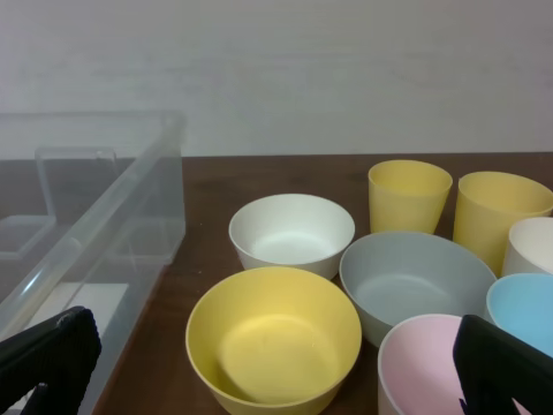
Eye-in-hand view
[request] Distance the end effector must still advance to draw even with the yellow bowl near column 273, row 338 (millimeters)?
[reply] Approximately 154 millimeters.
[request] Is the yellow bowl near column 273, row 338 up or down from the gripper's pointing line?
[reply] Down.
